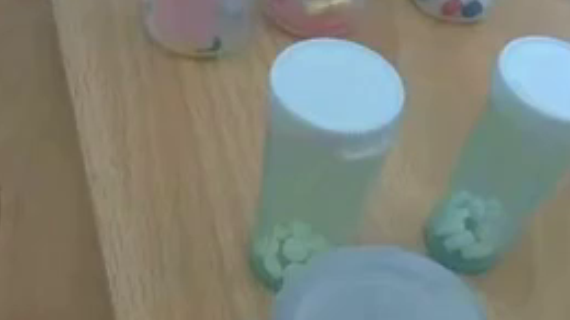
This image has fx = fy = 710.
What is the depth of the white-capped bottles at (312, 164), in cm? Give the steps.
Real size ≈ 2.5 cm
Endpoints: (264, 159), (380, 172)
Apparent size = sqrt((380 - 264)^2 + (172 - 159)^2) = 117 px
Distance from the camera = focal length * real size / apparent size = 710 * 2.5 / 117 = 15.2 cm
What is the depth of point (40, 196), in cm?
24.1
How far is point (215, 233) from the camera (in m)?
0.192
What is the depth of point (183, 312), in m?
0.176
